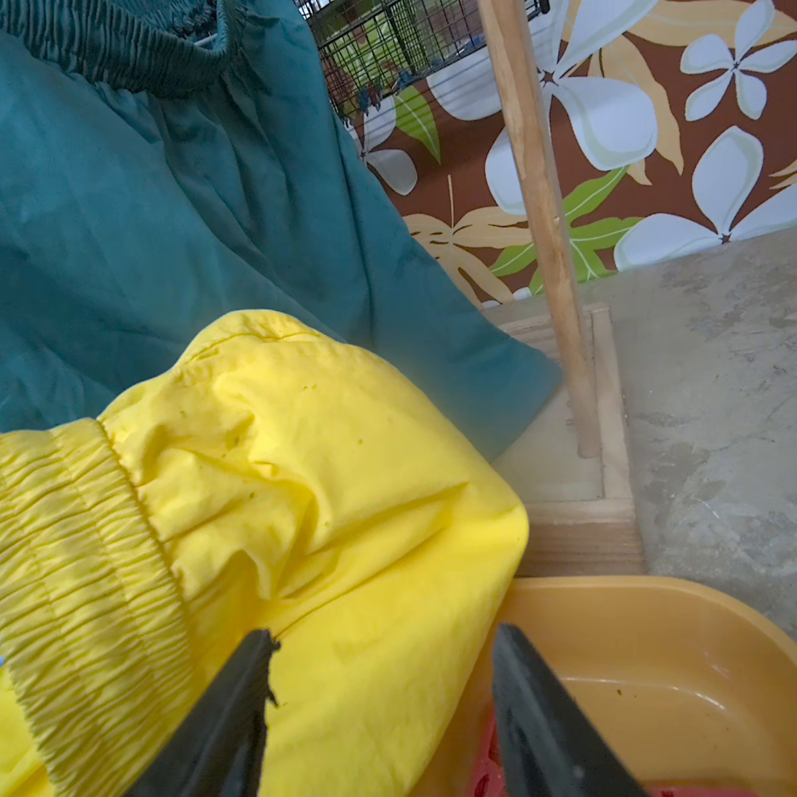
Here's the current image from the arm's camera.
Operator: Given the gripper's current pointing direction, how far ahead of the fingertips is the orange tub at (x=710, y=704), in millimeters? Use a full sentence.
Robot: Along the tool axis, the orange tub at (x=710, y=704) sits beyond the tool tip by 67mm.
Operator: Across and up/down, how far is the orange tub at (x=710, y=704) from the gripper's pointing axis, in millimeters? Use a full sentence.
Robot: To line the gripper up with the orange tub at (x=710, y=704) in its own frame, it should move 155mm right and 126mm down.
